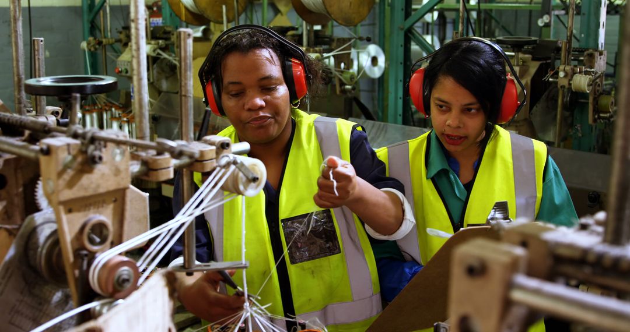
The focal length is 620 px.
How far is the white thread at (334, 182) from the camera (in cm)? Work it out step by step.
Endpoints: (330, 170), (337, 195)
Real size ≈ 6.4 cm
Apparent size = sqrt((337 - 330)^2 + (195 - 170)^2) = 26 px
Depth = focal length * real size / apparent size = 620 * 6.4 / 26 = 152.6 cm
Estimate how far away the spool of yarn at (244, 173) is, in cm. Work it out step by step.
Endpoints: (227, 178), (265, 184)
Real size ≈ 7.5 cm
Apparent size = sqrt((265 - 227)^2 + (184 - 178)^2) = 38 px
Depth = focal length * real size / apparent size = 620 * 7.5 / 38 = 122.4 cm
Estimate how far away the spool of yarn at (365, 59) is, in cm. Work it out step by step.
Endpoints: (372, 43), (372, 78)
Real size ≈ 25.6 cm
Apparent size = 78 - 43 = 35 px
Depth = focal length * real size / apparent size = 620 * 25.6 / 35 = 453.5 cm
